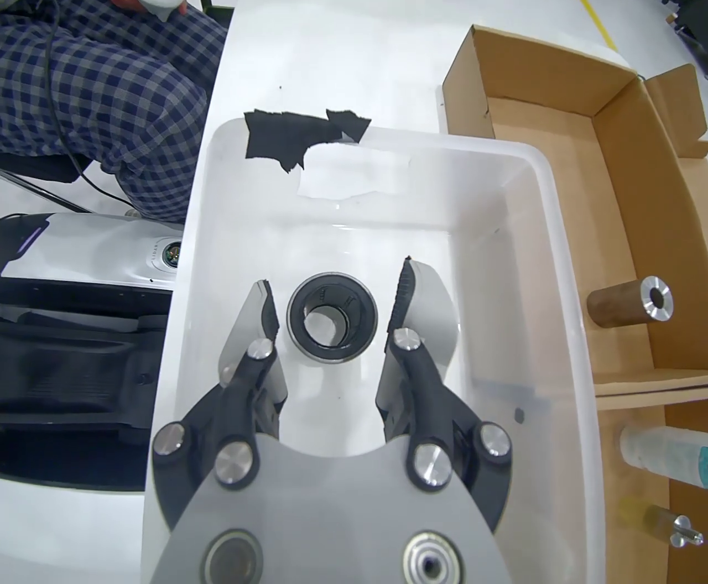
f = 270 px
| spatial distance the white plastic tub at (x=558, y=249) to the spot at pixel (x=190, y=83) | 42.1 cm |
| camera range to the white plastic tub at (x=558, y=249) | 14.1 cm |
| true distance the spot at pixel (x=368, y=129) to the spot at pixel (x=103, y=63) | 34.1 cm |
| distance from camera to the spot at pixel (x=103, y=63) | 26.5 cm |
| Euclidean distance the spot at pixel (x=357, y=263) to the spot at pixel (x=543, y=177) | 14.4 cm |
| the spot at pixel (x=167, y=163) ↔ the spot at pixel (x=230, y=522) distance | 41.6 cm |
